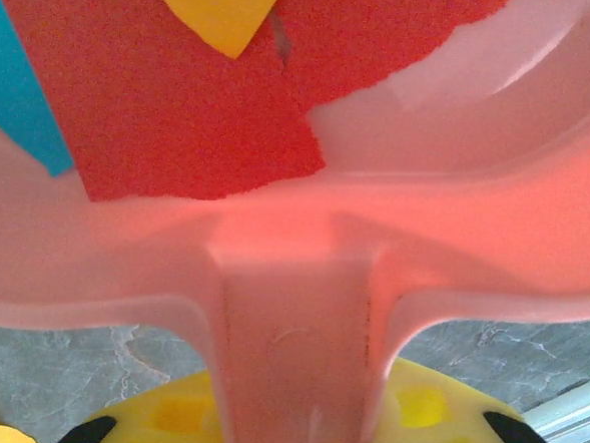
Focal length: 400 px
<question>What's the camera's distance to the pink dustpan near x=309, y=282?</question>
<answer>Looks like 6.2 cm.</answer>
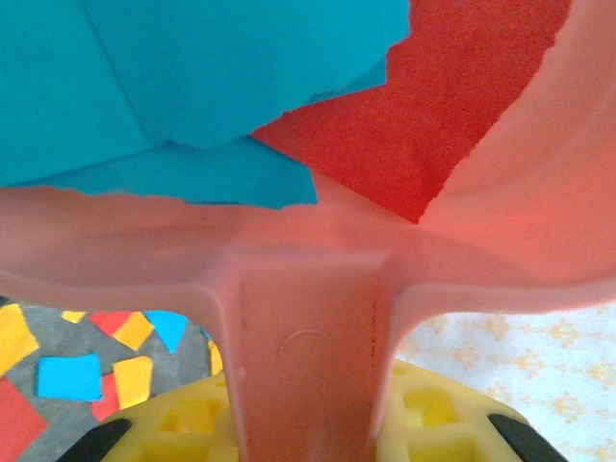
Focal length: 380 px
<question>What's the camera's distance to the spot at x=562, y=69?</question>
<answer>Looks like 7.1 cm.</answer>
